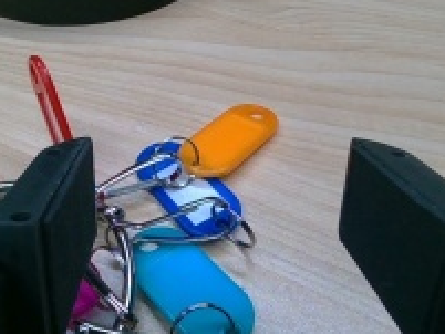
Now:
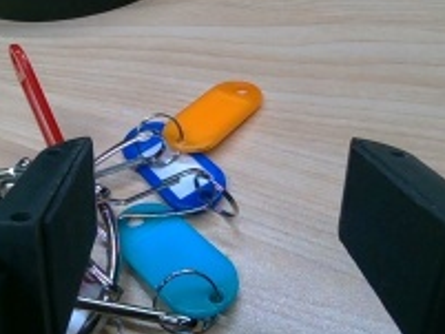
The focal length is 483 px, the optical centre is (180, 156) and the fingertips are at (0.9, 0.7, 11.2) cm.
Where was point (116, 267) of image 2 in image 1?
[131, 294]
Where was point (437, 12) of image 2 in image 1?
out of view
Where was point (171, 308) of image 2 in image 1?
out of view
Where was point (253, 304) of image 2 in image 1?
out of view
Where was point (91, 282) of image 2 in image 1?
[106, 308]
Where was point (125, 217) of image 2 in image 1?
[139, 242]
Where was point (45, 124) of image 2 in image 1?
[59, 135]
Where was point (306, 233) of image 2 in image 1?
[321, 268]
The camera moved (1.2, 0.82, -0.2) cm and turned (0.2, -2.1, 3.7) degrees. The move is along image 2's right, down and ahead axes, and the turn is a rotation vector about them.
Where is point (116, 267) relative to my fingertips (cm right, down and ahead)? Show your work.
Same point in image 1: (131, 294)
Lens distortion: small
Without the rotation = (131, 294) rotated by (-0.2, 2.1, -3.7) degrees = (158, 298)
Parallax in x = 158 - 116 = 42 px
Pixels from centre = 158 - 180 = -22 px
Depth = (focal length * move right - pixels from centre * move ahead) / parallax = (483 * 1.2 - (-22) * (-0.2)) / 42 = (579.6 - 4.4) / 42 = 575.2 / 42 = 13.7 cm
Right of the camera = (x - centre x) * depth / focal length = (116 - 180) * 13.7 / 483 = -1.8 cm
Down from the camera = (y - centre y) * depth / focal length = (267 - 156) * 13.7 / 483 = 3.1 cm
Offset = (right, down, depth) - fingertips = (-1.8, 3.1, 13.7) - (0.9, 0.7, 11.2) = (-2.7, 2.4, 2.5) cm
Is that point where the fingertips would close? no
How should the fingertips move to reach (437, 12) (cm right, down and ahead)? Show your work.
Same point in image 1: out of view, so can't triangulate
Estimated depth ~ 22.1 cm
Right of the camera = (x - centre x) * depth / focal length = (437 - 180) * 22.1 / 483 = 11.8 cm
Down from the camera = (y - centre y) * depth / focal length = (12 - 156) * 22.1 / 483 = -6.6 cm
Offset = (right, down, depth) - fingertips = (11.8, -6.6, 22.1) - (0.9, 0.7, 11.2) = (10.9, -7.3, 10.9) cm
Is that point where the fingertips would close? no
